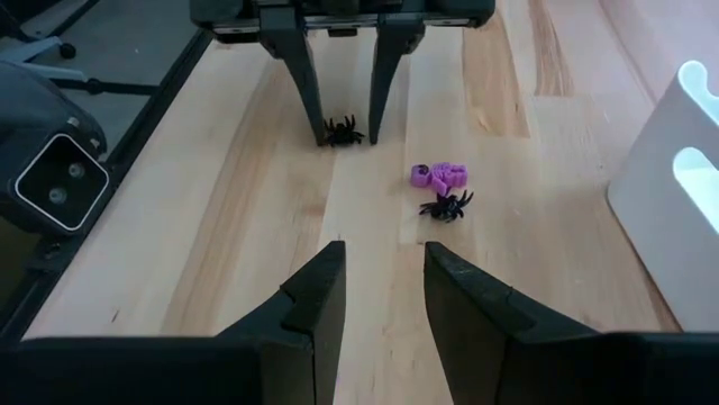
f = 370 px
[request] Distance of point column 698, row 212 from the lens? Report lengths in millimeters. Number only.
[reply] 158
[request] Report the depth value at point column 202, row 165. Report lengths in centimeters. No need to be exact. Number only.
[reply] 25
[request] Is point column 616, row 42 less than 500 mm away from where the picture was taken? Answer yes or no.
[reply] Yes
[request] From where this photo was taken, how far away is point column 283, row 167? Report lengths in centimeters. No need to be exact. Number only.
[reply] 25
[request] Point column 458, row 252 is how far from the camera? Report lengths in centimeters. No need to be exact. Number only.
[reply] 21
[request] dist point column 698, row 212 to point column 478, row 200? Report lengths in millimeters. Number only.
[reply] 101
